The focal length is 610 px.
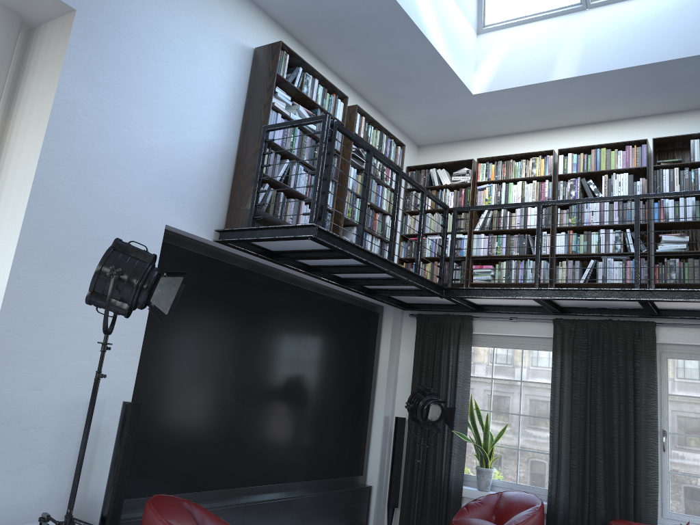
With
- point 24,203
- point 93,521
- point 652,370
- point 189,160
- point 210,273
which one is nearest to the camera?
point 24,203

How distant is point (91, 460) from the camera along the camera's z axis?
3.73 metres

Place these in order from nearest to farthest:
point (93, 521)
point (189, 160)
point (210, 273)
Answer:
1. point (93, 521)
2. point (189, 160)
3. point (210, 273)

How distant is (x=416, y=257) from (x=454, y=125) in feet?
7.07

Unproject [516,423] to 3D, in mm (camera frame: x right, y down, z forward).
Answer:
(1733, 1929, 6308)

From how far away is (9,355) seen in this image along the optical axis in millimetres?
3333

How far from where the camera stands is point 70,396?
3628 millimetres

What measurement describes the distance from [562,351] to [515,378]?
2.20ft

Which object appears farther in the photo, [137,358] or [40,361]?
[137,358]

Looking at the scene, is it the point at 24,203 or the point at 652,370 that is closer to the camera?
the point at 24,203

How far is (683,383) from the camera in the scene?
560 centimetres

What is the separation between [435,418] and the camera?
5951 mm

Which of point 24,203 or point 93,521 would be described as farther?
point 93,521

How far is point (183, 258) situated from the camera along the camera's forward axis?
455cm

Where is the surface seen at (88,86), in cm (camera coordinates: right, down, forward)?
(-164, -95, 381)

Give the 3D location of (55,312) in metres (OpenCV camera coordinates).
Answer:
(-1.74, 0.44, 3.56)

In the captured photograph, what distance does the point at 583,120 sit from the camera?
6527 mm

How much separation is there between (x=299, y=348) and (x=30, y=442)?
263cm

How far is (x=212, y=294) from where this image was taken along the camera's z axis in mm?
4780

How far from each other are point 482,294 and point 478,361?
1272mm

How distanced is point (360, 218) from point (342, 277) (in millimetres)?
1326

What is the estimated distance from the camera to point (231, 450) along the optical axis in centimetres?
489

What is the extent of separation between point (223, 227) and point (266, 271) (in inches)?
29.5
